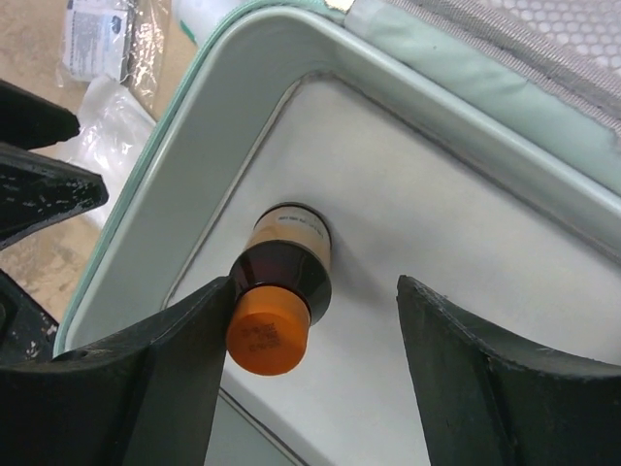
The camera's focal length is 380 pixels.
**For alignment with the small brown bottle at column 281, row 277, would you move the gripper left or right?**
left

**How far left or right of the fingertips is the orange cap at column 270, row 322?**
left: 15 mm

